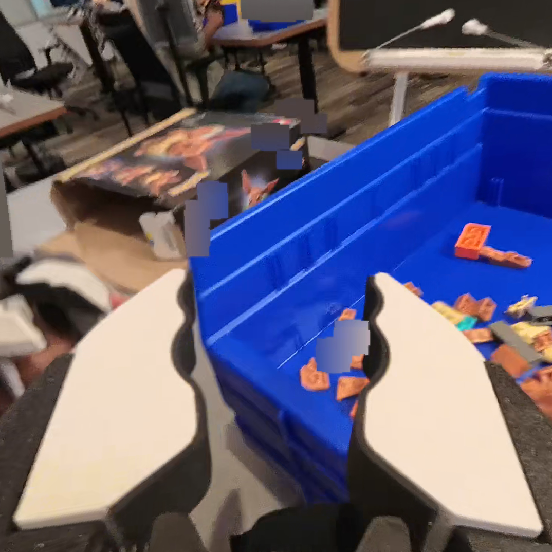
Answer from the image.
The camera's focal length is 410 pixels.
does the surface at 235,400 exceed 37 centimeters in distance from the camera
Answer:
no
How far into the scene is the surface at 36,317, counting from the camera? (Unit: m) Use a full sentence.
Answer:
The surface at 36,317 lies at roughly 0.278 meters from the camera.
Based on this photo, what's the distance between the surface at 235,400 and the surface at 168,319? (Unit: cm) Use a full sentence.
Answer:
The segment joining the surface at 235,400 and the surface at 168,319 has a length of 13.5 centimeters.
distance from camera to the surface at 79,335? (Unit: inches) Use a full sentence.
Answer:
Measured from the camera, the surface at 79,335 is 11.2 inches away.
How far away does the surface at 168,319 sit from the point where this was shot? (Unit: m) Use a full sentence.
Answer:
The surface at 168,319 has a depth from the camera of 0.103 meters.
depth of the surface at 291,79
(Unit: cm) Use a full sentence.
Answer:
Measured from the camera, the surface at 291,79 is 404.2 centimeters away.
